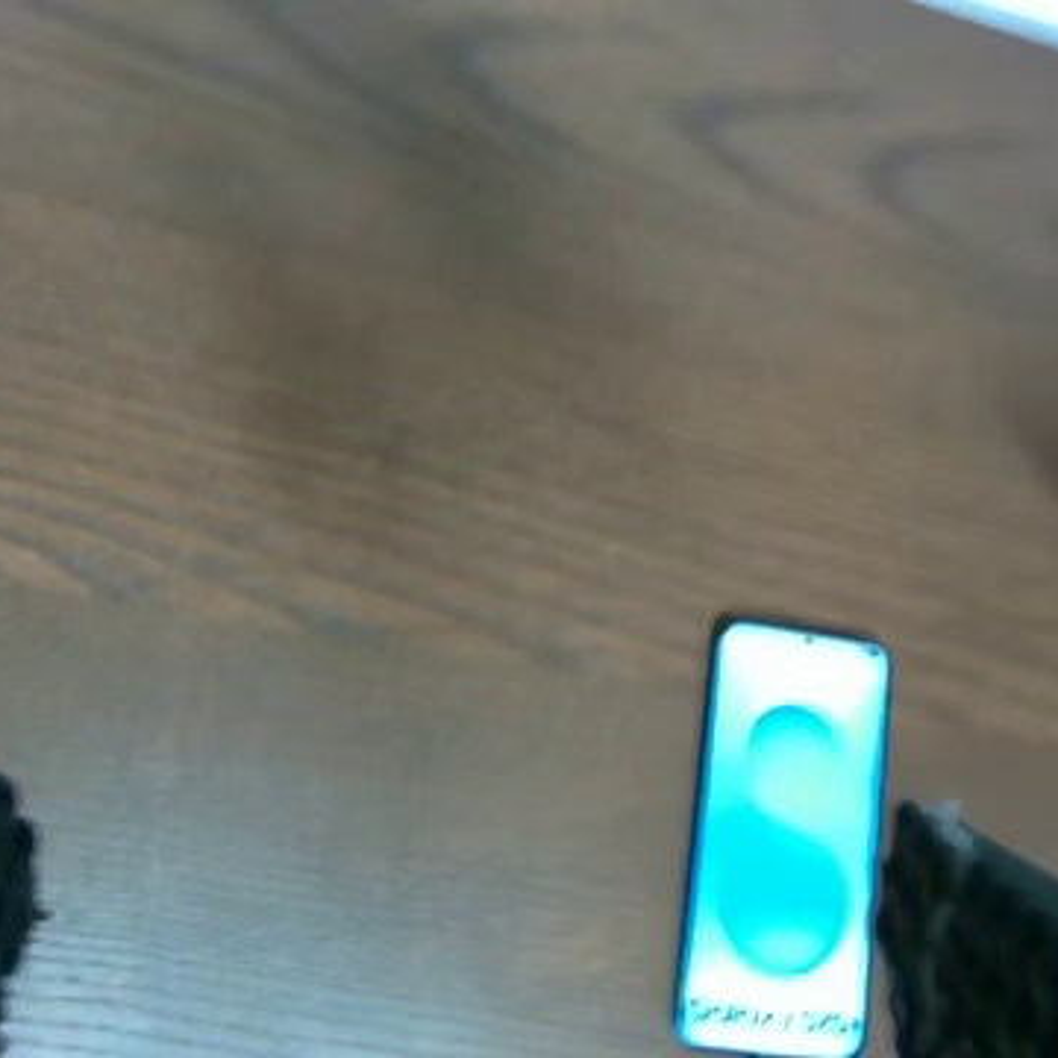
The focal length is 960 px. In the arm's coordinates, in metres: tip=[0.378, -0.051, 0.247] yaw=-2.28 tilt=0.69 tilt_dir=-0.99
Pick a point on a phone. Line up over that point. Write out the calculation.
Phone: pixel (792, 777)
Going straight down, the gripper lands at: (299, 763)
Gap right in the image ≈ 0.190 m
Gap up in the image ≈ -0.004 m
Image right, in the arm's axes = (cos(yaw), sin(yaw)) = (cos(-2.28), sin(-2.28)) = (-0.651, -0.759)
Image up, in the arm's axes = (-sin(yaw), cos(yaw)) = (0.759, -0.651)
Move = gap right × image right + gap up × image up = 0.190 × (-0.651, -0.759) + (-0.004) × (0.759, -0.651) = (-0.127, -0.142) m
Goal = tip + move = (0.378, -0.051) + (-0.127, -0.142) = (0.251, -0.193) m
Distance to move = √((-0.127)² + (-0.142)²) = 0.191 m
Lined up before moving (within 0.02 m)? 0.191 ≥ 0.02, so no
